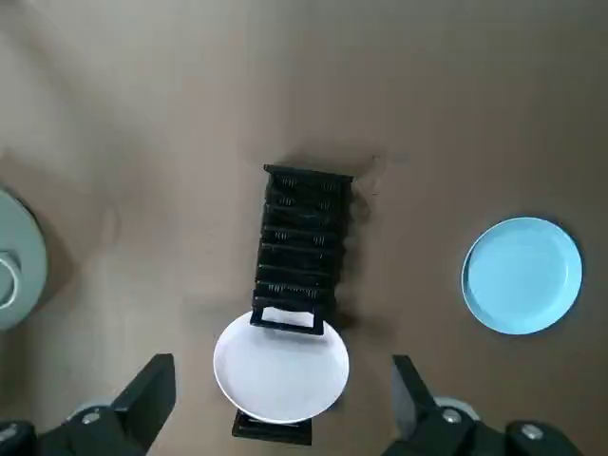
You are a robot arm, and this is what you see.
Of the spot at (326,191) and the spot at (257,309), the spot at (326,191) is lower.
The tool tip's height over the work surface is 16.7 in.
